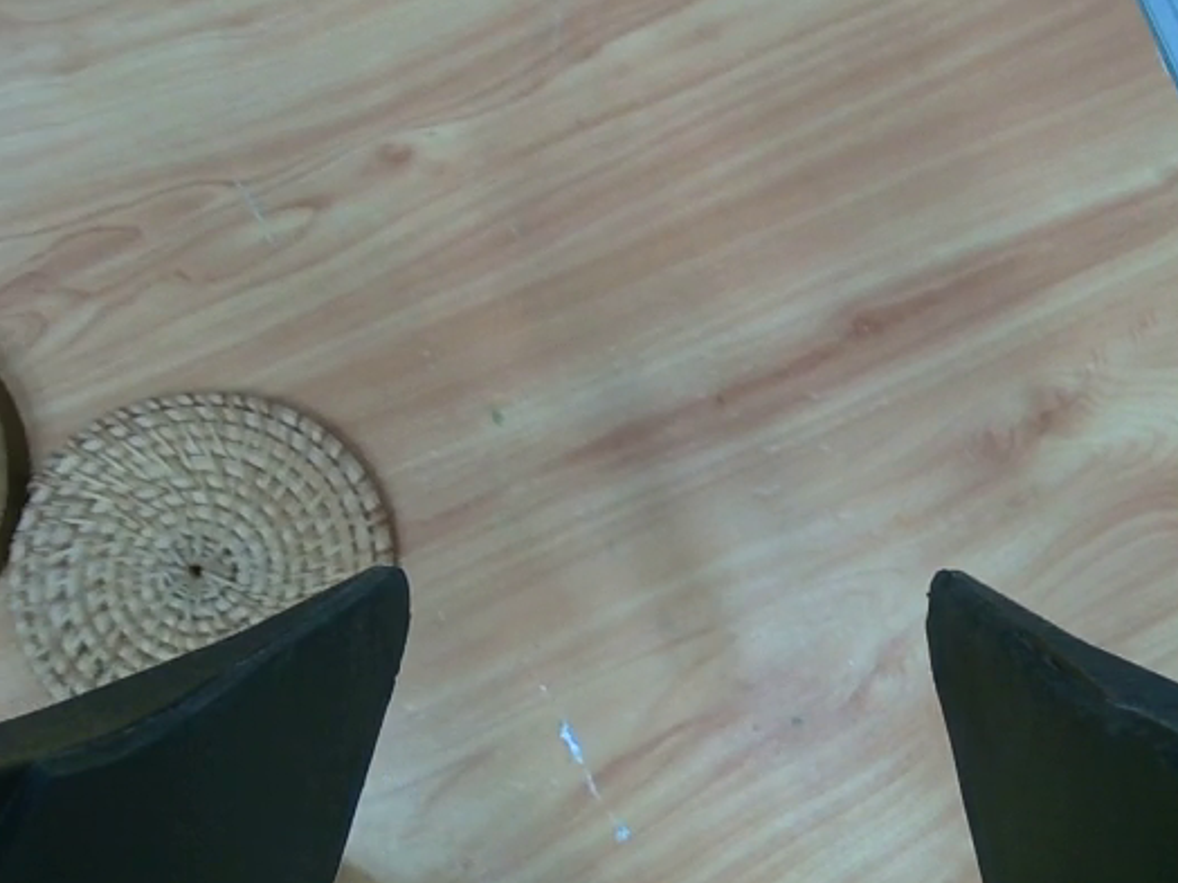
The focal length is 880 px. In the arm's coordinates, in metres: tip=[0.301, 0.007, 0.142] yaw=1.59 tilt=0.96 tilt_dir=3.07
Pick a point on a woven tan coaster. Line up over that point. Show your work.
Woven tan coaster: pixel (192, 517)
Going straight down, the gripper lands at: (628, 578)
Offset right in the picture ≈ -0.130 m
Offset up in the picture ≈ 0.017 m
Picture right, in the arm's axes = (cos(yaw), sin(yaw)) = (cos(1.59), sin(1.59)) = (-0.019, 1.000)
Picture up, in the arm's axes = (-sin(yaw), cos(yaw)) = (-1.000, -0.019)
Move = offset right × picture right + offset up × picture up = -0.130 × (-0.019, 1.000) + 0.017 × (-1.000, -0.019) = (-0.015, -0.130) m
New position = tip + move = (0.301, 0.007) + (-0.015, -0.130) = (0.286, -0.123) m
Length of the move = √((-0.015)² + (-0.130)²) = 0.131 m
Lined up before moving (within 0.02 m)? 0.131 ≥ 0.02, so no
